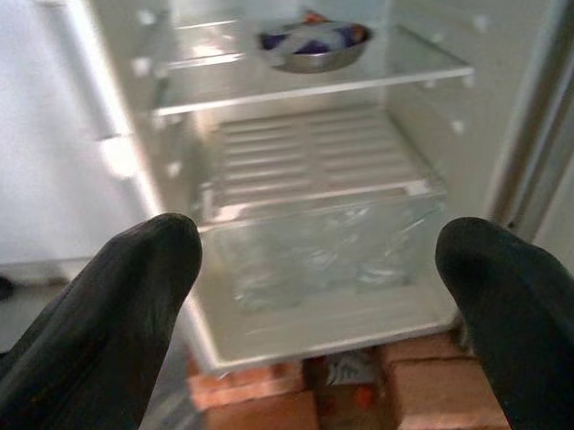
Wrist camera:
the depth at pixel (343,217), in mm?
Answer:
596 mm
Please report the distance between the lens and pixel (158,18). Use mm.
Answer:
517 mm
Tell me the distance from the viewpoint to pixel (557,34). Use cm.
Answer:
35.0 cm
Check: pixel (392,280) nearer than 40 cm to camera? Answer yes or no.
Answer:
No
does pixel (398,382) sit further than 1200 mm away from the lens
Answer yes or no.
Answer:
No
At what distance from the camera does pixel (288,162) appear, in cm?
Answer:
60.4 cm
